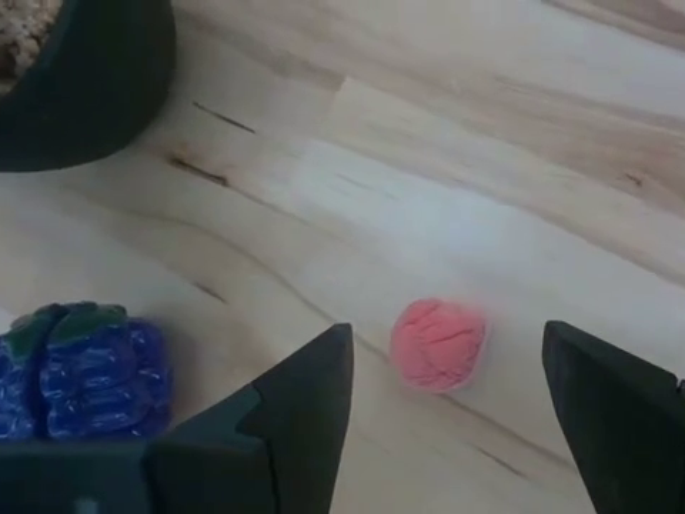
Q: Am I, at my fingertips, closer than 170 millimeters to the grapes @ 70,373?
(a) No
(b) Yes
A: (b) Yes
